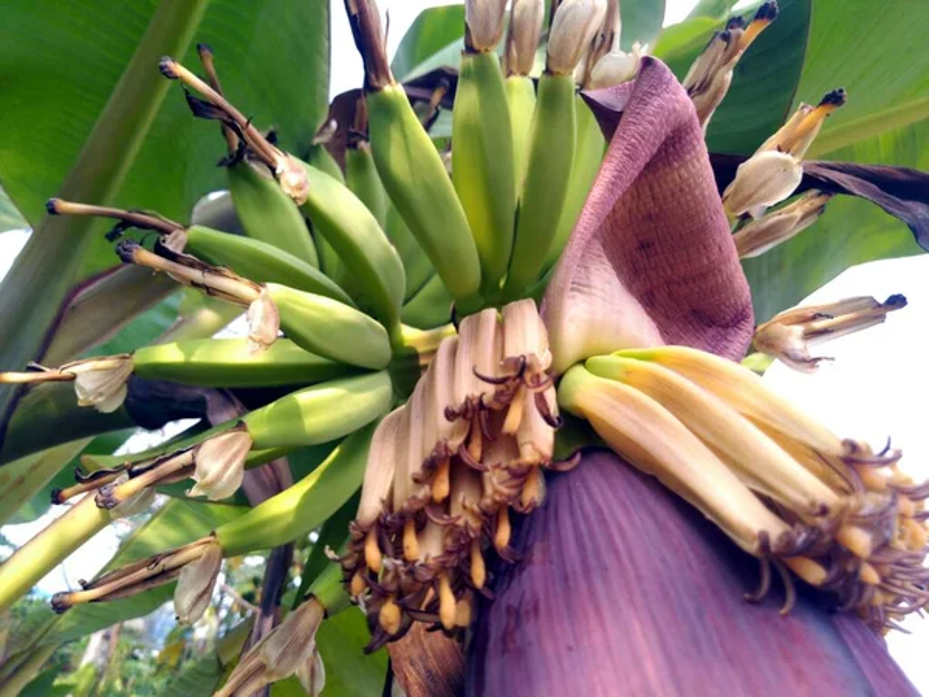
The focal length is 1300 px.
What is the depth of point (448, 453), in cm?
44.3
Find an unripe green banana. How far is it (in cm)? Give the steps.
Location: (483, 163)
Endpoints: (477, 54), (496, 296)
Span in the image = √((496 - 477)² + (296 - 54)²) = 243 px
True span ≈ 9.6 cm
Depth = focal length · true span / span in the image = 1300 · 9.6 / 243 = 51.4 cm
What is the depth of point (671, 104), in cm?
46.3
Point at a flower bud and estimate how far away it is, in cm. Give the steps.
Location: (819, 327)
Endpoints: (757, 349), (905, 298)
Span in the image = √((905 - 757)² + (349 - 298)²) = 157 px
True span ≈ 6.8 cm
Depth = focal length · true span / span in the image = 1300 · 6.8 / 157 = 56.3 cm
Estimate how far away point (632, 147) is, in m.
0.461
